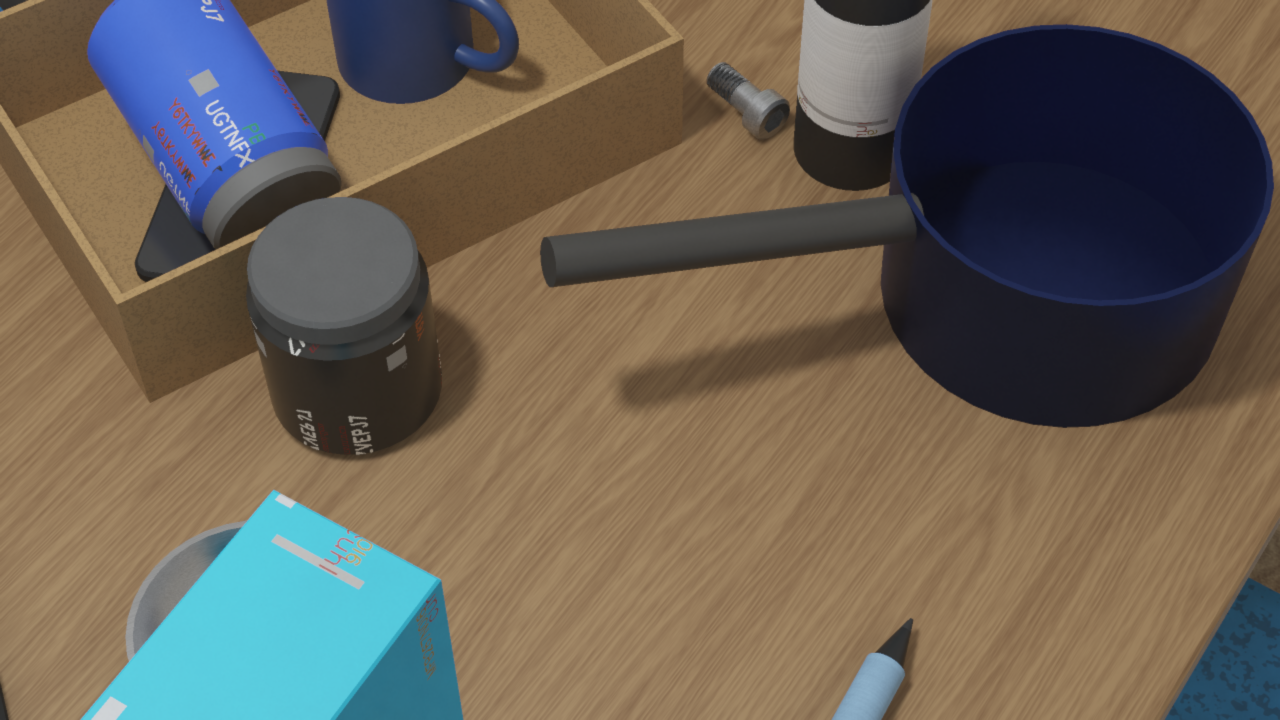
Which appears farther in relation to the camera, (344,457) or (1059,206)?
(1059,206)

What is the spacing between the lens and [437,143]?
107.2 cm

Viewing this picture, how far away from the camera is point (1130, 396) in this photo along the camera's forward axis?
0.95m

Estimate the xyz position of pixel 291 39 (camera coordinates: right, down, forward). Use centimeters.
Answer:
(-18.7, -17.2, 111.7)

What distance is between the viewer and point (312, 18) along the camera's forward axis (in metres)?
1.13

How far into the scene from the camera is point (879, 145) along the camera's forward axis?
103.0cm

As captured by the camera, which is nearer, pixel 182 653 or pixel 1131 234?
pixel 182 653

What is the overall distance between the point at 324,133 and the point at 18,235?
0.526 ft

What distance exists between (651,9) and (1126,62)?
0.23 m

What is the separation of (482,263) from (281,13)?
20.8 centimetres

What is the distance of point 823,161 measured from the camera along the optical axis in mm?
1045

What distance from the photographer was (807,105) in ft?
3.37

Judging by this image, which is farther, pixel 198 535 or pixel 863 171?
pixel 863 171

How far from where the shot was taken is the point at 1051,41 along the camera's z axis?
99.5 centimetres

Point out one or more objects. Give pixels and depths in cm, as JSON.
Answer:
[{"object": "pot", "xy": [1036, 207], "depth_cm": 104.3}, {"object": "jar", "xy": [344, 325], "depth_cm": 88.3}]

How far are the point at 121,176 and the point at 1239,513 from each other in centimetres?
57.0

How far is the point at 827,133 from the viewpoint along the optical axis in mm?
1028

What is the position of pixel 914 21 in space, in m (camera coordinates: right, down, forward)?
(0.128, -0.157, 0.970)
